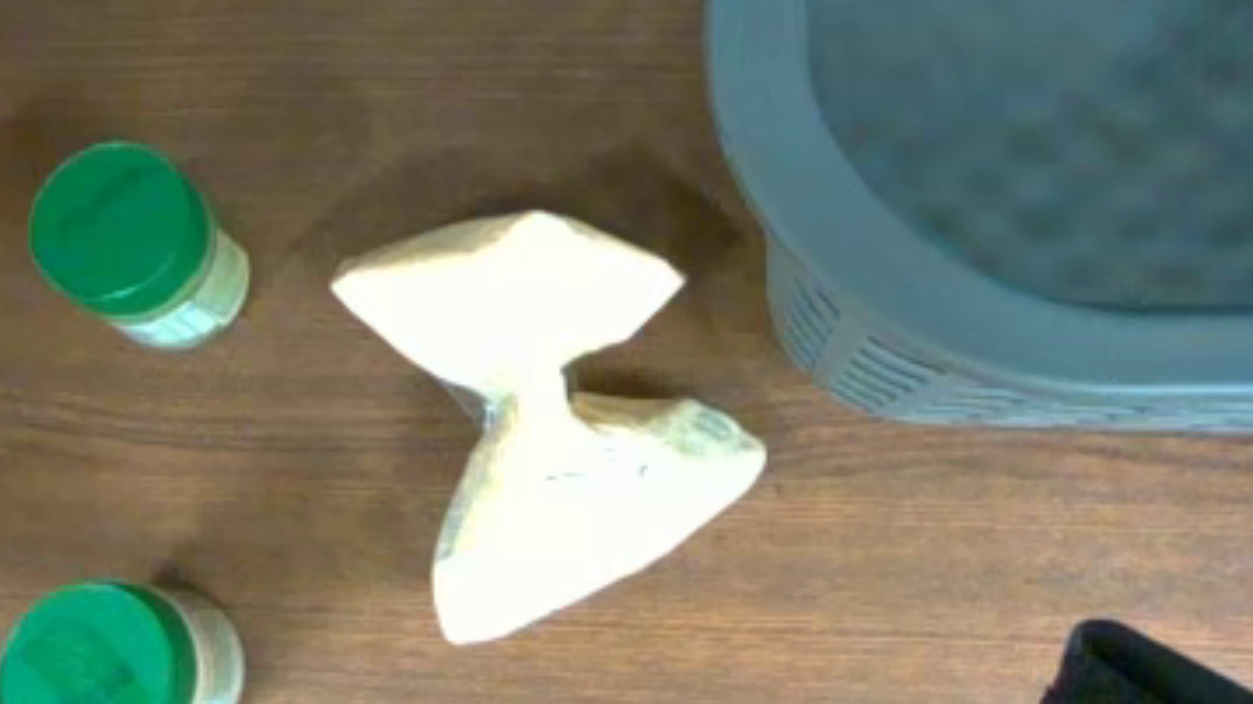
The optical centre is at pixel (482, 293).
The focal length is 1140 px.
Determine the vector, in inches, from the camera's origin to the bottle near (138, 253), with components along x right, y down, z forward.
(-5.2, -0.6, 17.3)

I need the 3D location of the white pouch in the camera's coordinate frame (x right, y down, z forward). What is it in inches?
(0.2, 0.0, 17.4)

